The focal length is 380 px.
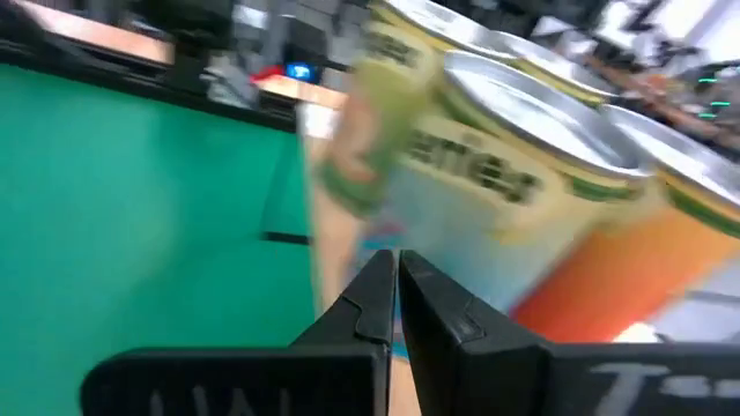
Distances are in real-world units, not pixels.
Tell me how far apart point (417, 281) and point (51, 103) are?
1.579 feet

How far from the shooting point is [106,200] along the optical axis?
0.328 m

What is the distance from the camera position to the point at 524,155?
0.096m

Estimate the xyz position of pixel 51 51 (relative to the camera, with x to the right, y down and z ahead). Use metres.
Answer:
(-0.355, -0.173, 0.418)

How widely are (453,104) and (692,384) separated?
82 millimetres

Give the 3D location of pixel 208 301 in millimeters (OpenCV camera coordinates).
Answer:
(-125, 74, 293)

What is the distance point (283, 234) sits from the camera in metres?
0.374

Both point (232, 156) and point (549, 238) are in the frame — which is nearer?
point (549, 238)

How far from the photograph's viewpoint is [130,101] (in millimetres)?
443

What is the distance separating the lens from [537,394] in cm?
3.7

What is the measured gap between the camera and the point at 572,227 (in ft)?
0.350

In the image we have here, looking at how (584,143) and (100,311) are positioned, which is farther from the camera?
(100,311)

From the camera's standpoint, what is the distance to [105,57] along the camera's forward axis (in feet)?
1.513

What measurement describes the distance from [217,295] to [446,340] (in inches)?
10.88

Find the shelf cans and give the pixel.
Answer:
(510, 173)

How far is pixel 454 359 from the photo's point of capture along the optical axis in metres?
0.059

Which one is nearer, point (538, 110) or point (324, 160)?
point (538, 110)
